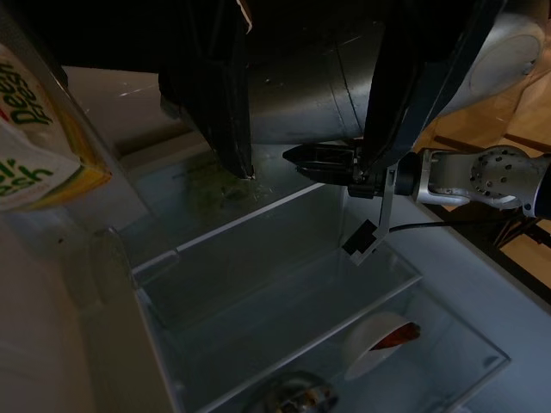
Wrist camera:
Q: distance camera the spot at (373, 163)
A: Around 101 mm
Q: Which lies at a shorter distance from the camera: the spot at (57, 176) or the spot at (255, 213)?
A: The spot at (57, 176)
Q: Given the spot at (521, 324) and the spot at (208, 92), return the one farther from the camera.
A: The spot at (521, 324)
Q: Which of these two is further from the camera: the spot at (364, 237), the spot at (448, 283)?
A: The spot at (448, 283)
